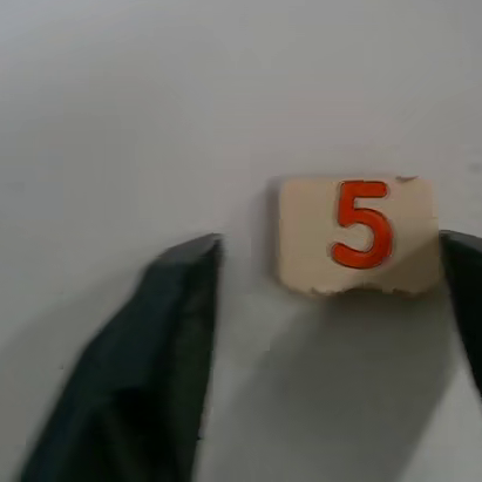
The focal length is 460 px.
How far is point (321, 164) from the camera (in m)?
0.113
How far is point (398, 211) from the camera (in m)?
0.105
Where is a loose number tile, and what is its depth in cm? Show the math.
Pixel: (358, 233)
Endpoints: (275, 236), (437, 234)
Size in the image = √((437 - 275)² + (236 - 234)²) = 162 px
True size ≈ 3.6 cm
Distance = focal length × true size / size in the image = 460 × 3.6 / 162 = 10.2 cm
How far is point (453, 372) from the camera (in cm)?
9.4
